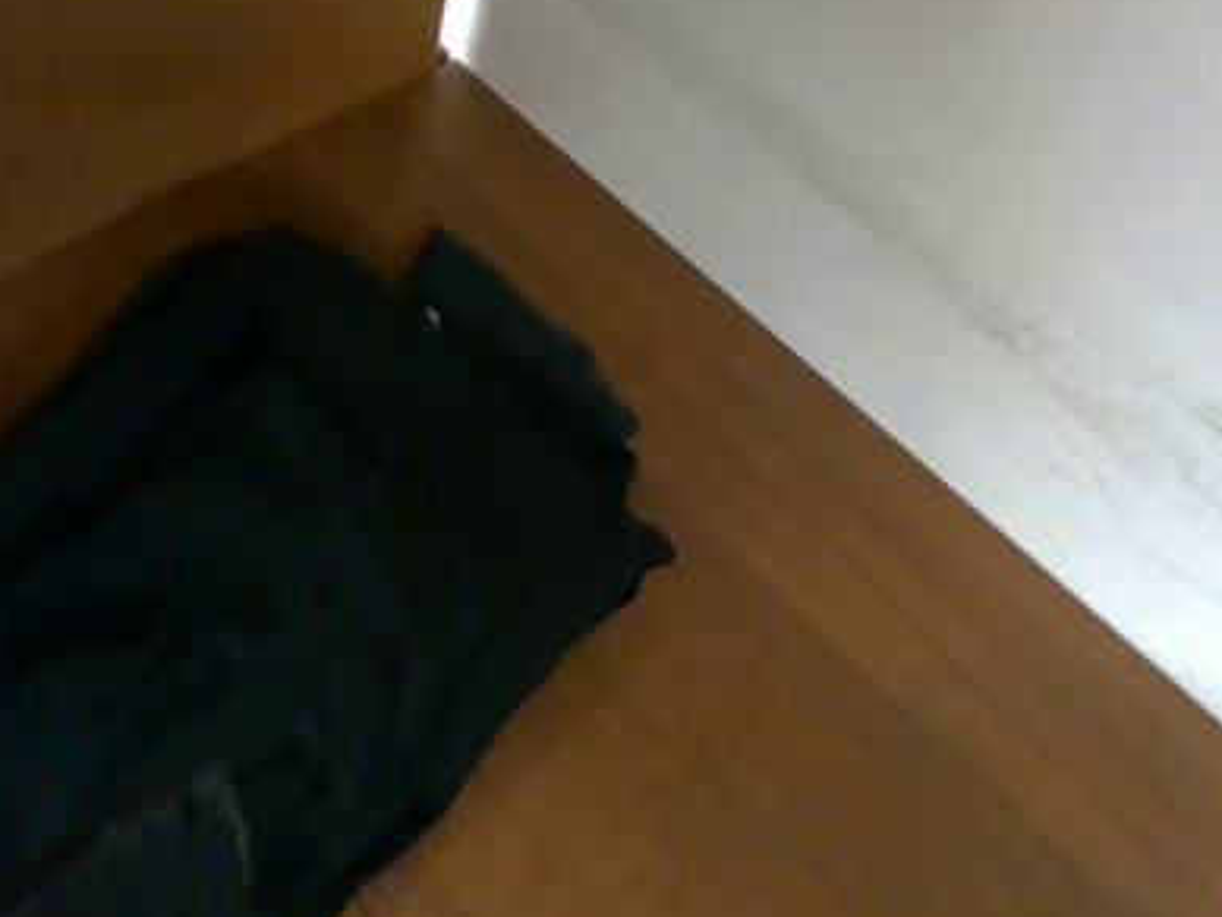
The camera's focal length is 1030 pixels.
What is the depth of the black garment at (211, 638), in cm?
41.8
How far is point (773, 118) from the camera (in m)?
0.592
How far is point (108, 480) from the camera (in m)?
0.413
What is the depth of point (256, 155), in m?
0.614
